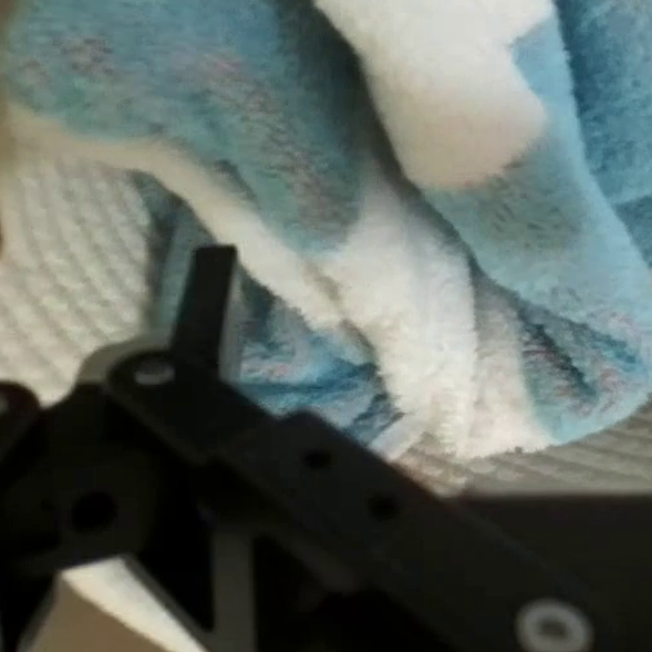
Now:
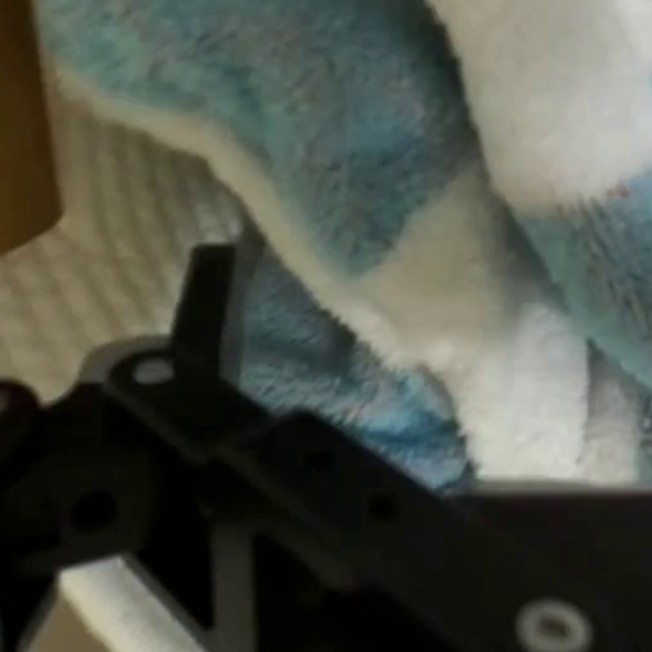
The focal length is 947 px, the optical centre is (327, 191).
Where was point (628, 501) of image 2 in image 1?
on the gripper
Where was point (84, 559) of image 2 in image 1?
on the gripper
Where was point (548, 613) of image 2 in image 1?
on the gripper
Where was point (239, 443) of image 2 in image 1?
on the gripper
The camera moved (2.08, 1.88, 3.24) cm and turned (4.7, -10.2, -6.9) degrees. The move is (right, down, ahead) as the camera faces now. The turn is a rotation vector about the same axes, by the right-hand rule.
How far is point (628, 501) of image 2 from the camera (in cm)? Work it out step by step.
Same point in image 1: it moves with the camera, so can't triangulate
Depth: about 9.6 cm
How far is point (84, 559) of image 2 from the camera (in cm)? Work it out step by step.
Same point in image 1: it moves with the camera, so can't triangulate
Depth: about 11.6 cm
